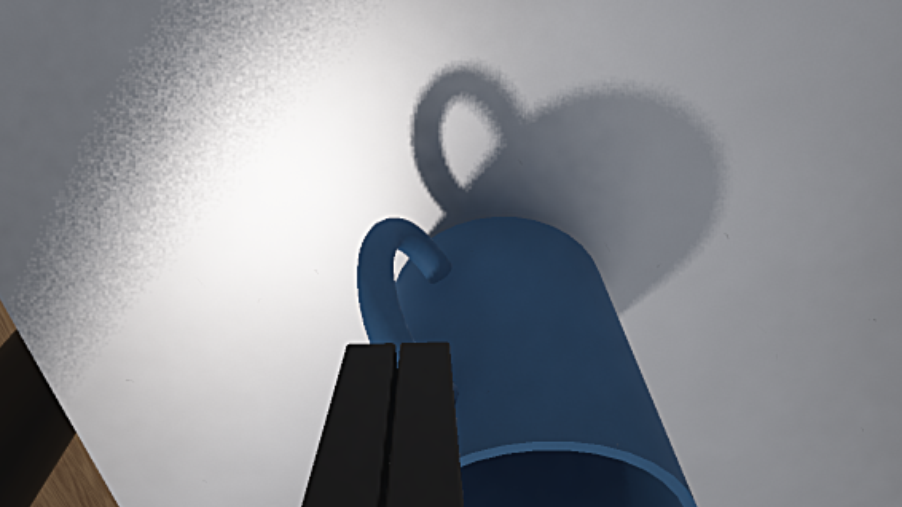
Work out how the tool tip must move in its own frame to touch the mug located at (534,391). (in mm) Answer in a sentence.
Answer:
Measured from the fingertips in the gripper frame, the mug located at (534,391) lies 30 mm to the right, 35 mm down and 26 mm forward.
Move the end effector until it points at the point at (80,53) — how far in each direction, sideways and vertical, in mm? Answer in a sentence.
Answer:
In the plane perpendicular to the gripper's axis, the tool must move to align with the point at (80,53) by 107 mm to the left and 27 mm up.
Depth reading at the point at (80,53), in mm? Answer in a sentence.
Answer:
The point at (80,53) appears at a camera distance of 184 mm.
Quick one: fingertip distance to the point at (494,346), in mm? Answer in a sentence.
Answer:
The distance from the fingertips to the point at (494,346) is 60 mm.
